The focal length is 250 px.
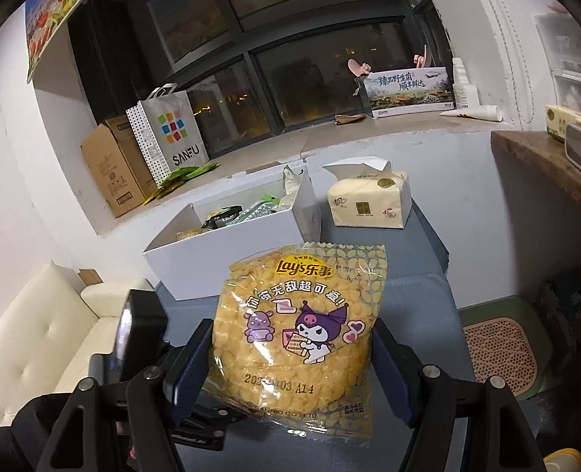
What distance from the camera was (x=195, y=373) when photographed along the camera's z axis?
78 mm

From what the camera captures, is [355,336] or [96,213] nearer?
[355,336]

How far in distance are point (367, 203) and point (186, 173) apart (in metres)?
0.681

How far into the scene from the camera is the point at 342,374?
9.0 cm

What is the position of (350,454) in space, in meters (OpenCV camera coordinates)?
(0.053, 0.184, 0.144)

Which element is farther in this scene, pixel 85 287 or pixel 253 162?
pixel 85 287

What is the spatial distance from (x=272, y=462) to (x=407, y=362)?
0.189 meters

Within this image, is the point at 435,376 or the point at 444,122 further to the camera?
the point at 444,122

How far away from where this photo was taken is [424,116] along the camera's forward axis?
59.0cm

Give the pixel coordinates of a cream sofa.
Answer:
(33, 350)

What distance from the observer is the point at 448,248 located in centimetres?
57.2

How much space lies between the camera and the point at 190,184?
0.714m

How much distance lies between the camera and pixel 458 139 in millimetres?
426

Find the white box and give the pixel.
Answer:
(230, 257)

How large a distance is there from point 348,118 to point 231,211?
510 mm

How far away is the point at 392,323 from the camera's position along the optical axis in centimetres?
24.9

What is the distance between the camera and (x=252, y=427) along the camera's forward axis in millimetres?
192

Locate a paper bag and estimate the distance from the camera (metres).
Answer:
(170,137), 0.896 metres

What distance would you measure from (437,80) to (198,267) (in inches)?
33.98

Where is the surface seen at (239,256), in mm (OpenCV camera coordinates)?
(-72, 29, 347)

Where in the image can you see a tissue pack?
[369,205]
